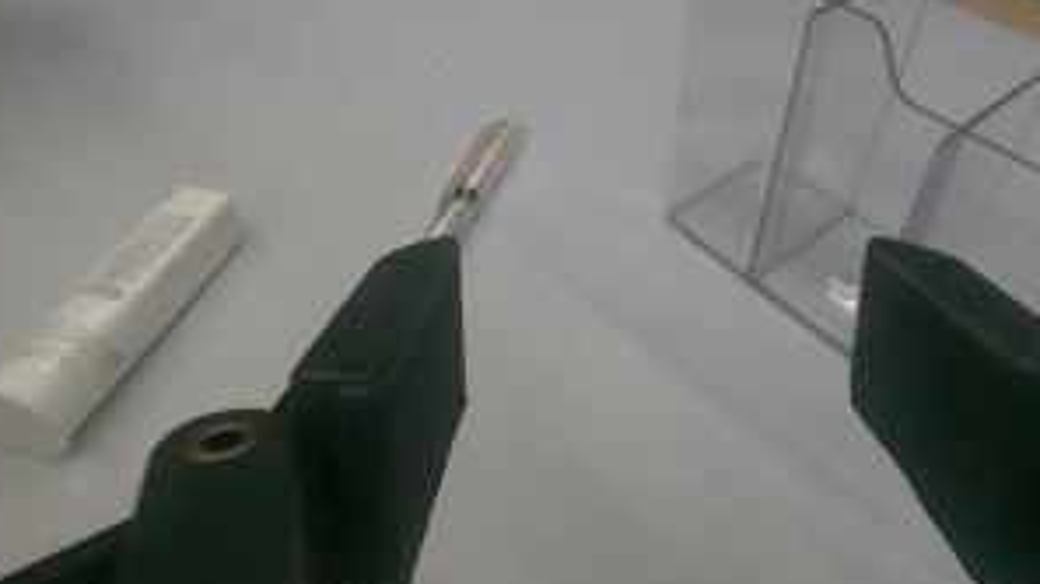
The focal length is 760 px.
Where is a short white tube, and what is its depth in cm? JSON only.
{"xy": [33, 403], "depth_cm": 18.4}
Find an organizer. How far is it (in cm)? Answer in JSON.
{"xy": [919, 145], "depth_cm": 17.5}
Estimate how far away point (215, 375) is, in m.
0.219
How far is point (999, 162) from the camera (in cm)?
16.1
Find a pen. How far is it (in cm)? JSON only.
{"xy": [491, 148], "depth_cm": 29.1}
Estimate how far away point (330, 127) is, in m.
0.309
